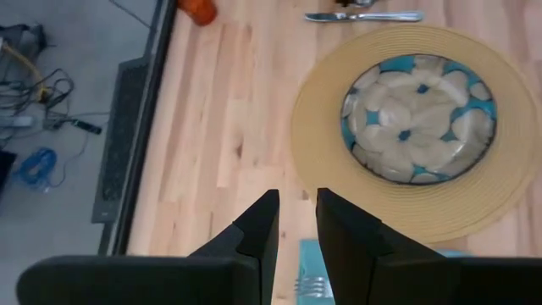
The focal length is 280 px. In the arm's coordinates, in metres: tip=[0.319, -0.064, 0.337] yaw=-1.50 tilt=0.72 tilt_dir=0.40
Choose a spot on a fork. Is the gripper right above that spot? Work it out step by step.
Fork: at (309, 286)
Spot straight below the gripper: (341, 235)
Error right in the picture ≈ -0.051 m
Error up in the picture ≈ -0.073 m
Picture right, in the arm's axes = (cos(yaw), sin(yaw)) = (cos(-1.50), sin(-1.50)) = (0.071, -0.997)
Picture up, in the arm's axes = (-sin(yaw), cos(yaw)) = (0.997, 0.071)
Move = error right · picture right + error up · picture up = -0.051 · (0.071, -0.997) + (-0.073) · (0.997, 0.071) = (-0.076, 0.046) m
New position = tip + move = (0.319, -0.064) + (-0.076, 0.046) = (0.243, -0.018) m
Distance to move = √((-0.076)² + 0.046²) = 0.089 m
Lined up (within 0.02 m)? 0.089 ≥ 0.02, so no
